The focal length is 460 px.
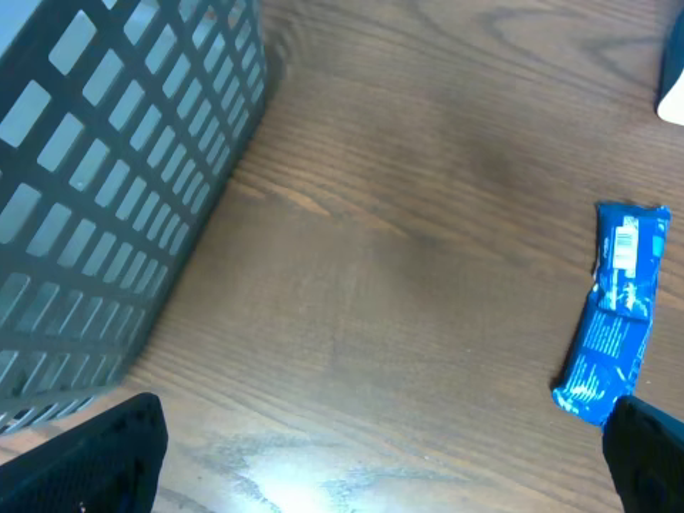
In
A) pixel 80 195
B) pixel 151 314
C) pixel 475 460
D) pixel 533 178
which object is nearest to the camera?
pixel 80 195

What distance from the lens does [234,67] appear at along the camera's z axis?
1.124ft

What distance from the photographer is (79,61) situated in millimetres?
203

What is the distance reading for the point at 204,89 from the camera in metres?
0.31

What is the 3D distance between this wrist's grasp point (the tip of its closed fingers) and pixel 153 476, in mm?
49

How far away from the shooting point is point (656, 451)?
7.4 cm

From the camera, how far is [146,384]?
1.308 feet

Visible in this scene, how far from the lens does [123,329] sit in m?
0.35

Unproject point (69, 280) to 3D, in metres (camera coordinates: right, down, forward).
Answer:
(-0.144, 0.013, 0.257)

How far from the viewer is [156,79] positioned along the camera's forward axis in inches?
10.15

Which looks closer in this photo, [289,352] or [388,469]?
[388,469]

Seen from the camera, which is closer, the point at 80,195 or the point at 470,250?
the point at 80,195

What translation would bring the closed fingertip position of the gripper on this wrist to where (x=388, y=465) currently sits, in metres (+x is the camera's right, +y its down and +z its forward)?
(0.030, 0.132, 0.270)

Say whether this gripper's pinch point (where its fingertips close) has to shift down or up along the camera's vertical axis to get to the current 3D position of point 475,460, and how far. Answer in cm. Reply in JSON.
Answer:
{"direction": "down", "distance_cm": 13.0}

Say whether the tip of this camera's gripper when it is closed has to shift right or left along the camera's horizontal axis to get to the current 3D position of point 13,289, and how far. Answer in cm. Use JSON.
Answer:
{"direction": "left", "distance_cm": 15.7}

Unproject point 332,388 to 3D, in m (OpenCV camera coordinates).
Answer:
(-0.007, 0.109, 0.384)

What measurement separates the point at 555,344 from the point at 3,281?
373mm

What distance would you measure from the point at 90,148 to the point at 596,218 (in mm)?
393

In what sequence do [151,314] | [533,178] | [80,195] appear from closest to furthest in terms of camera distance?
1. [80,195]
2. [151,314]
3. [533,178]

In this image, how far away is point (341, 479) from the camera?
1.199ft

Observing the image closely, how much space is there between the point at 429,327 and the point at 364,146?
181 millimetres

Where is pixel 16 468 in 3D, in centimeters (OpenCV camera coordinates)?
(-4.6, 3.0, 6.9)

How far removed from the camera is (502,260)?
40.1cm

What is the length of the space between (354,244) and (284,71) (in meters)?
0.19

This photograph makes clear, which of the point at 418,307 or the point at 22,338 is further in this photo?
the point at 418,307

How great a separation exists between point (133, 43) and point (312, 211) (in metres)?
0.22
